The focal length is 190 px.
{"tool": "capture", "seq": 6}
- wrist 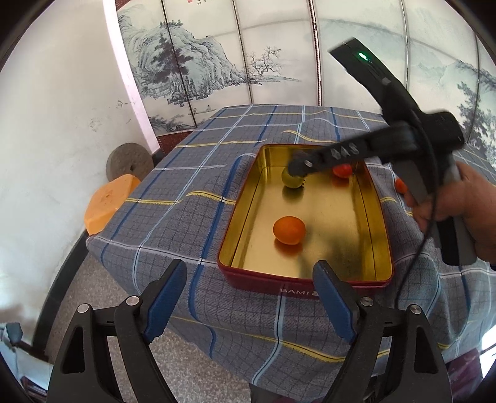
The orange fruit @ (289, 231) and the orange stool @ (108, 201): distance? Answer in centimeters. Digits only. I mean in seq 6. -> 80.4
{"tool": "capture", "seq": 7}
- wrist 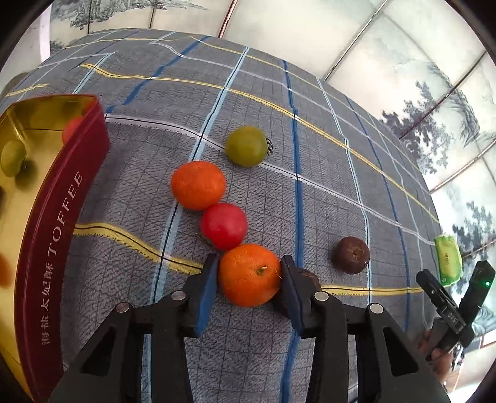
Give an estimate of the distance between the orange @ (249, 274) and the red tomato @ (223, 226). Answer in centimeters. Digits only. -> 3.3
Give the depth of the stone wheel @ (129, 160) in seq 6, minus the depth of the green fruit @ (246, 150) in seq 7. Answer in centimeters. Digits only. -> 117.7
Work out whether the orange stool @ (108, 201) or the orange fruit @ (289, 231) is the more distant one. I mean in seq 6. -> orange stool
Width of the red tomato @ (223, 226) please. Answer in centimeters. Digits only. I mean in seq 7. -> 3.0
